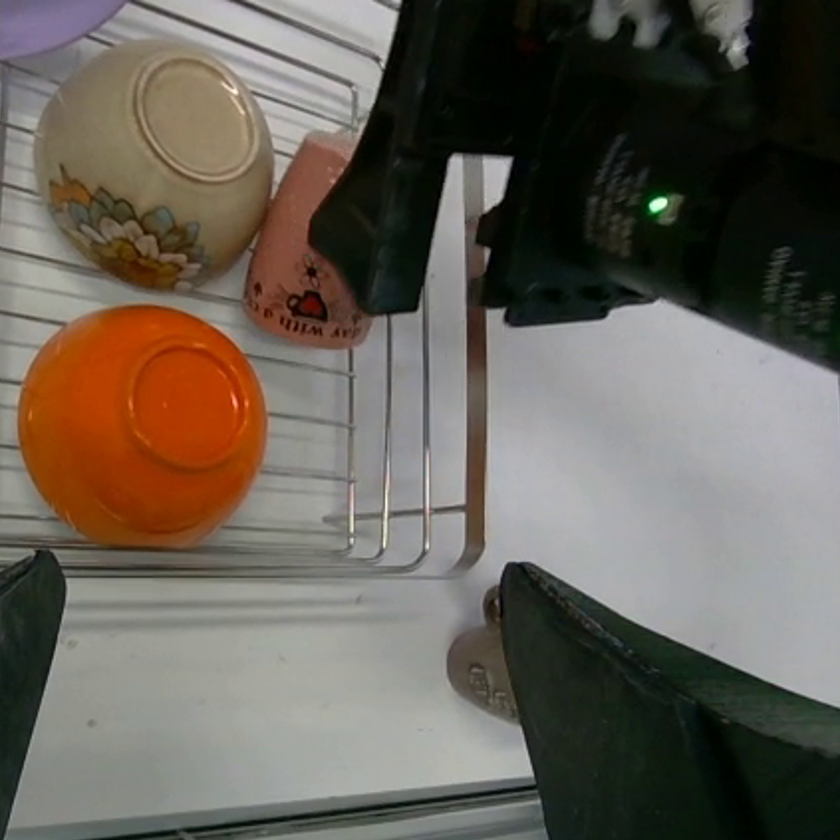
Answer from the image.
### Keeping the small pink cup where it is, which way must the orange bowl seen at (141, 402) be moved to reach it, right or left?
right

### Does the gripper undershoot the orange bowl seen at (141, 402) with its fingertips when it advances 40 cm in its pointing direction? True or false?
false

